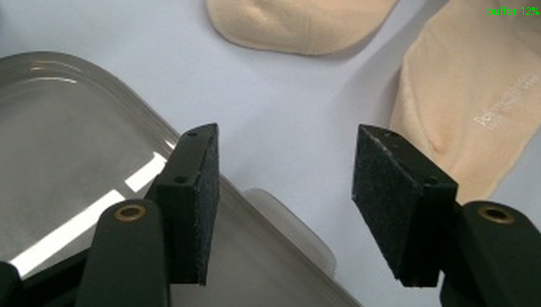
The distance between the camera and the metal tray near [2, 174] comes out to 110 mm.
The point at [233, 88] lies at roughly 150 mm from the camera.
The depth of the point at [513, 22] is 219 mm.
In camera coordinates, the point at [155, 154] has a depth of 128 mm.
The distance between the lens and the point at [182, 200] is 72 mm.
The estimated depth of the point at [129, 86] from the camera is 137 mm.
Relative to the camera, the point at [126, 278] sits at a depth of 55 mm.
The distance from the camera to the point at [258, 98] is 152 mm.
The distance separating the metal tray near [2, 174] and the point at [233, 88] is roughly 89 mm.
